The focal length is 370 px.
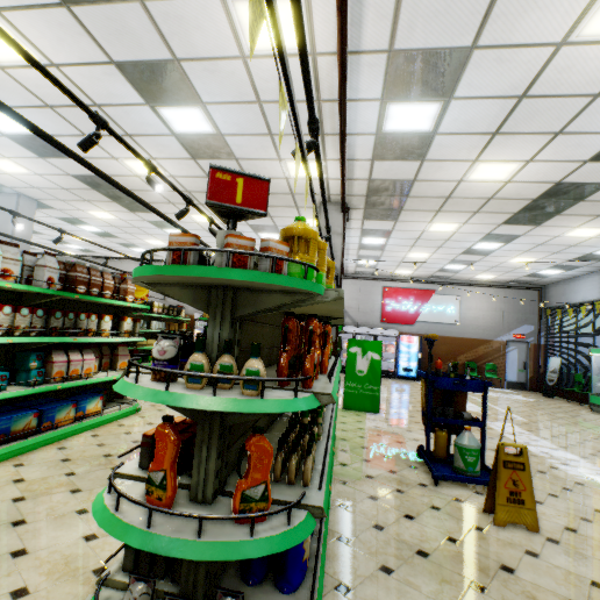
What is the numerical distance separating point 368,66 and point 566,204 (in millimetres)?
6318

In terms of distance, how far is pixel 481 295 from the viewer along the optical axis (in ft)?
60.6

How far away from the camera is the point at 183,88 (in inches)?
207

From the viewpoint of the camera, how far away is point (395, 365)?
1769 cm

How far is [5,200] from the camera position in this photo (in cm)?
1041

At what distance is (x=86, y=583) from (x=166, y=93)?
577cm

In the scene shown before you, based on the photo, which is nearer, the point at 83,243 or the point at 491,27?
the point at 491,27

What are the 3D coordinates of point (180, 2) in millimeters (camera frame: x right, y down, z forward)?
(-1266, -3129, 3845)

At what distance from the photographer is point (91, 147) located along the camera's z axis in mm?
3147

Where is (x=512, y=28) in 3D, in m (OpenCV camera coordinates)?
(2.19, -2.82, 3.98)

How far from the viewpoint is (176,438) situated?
1820 millimetres

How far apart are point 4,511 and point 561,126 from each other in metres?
8.01

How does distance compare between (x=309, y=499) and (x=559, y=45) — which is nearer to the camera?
(x=309, y=499)

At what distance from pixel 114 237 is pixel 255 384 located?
1573 centimetres

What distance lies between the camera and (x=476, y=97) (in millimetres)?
5087

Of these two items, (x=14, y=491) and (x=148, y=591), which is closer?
(x=148, y=591)

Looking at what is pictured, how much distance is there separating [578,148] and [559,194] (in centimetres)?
204

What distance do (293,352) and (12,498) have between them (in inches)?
119

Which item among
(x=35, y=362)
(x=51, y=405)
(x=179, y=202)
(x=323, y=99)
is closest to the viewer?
(x=35, y=362)

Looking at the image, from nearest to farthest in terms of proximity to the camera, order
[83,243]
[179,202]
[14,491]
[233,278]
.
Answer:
[233,278] → [14,491] → [179,202] → [83,243]

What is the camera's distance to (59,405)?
4.76m

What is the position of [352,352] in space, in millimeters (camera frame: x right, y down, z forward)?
(1258, 1288, 9163)

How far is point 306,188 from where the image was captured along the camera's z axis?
274cm
